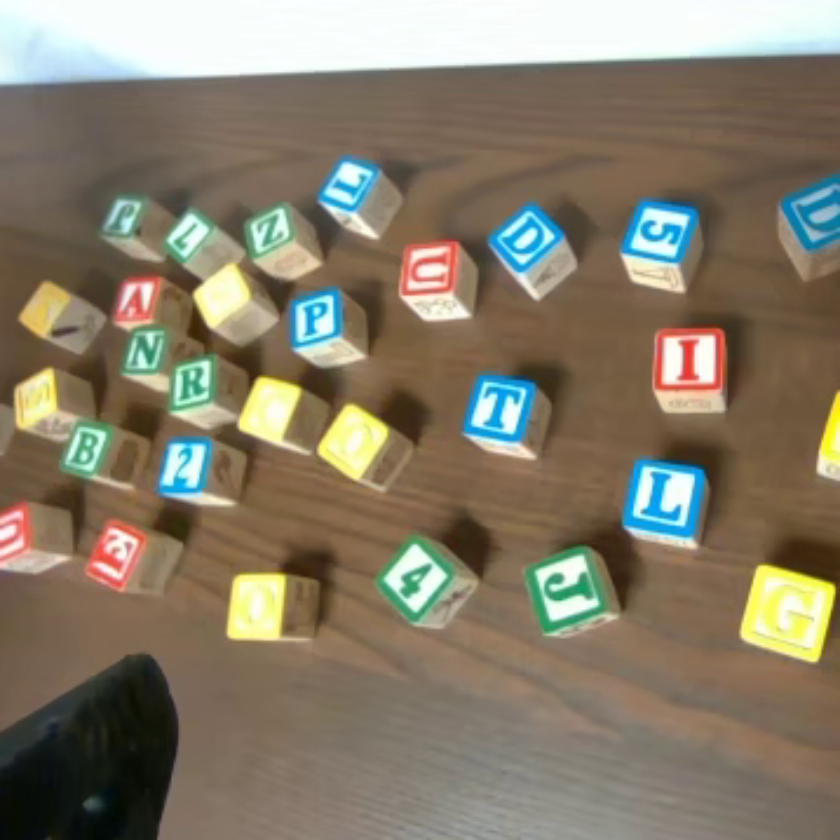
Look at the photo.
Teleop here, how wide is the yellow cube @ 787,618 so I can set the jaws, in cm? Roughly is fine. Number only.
3
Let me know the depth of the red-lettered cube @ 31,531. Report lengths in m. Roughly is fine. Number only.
0.42
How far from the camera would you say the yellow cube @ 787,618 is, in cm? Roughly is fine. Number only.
29
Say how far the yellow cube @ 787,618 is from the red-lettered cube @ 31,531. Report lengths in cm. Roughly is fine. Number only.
40
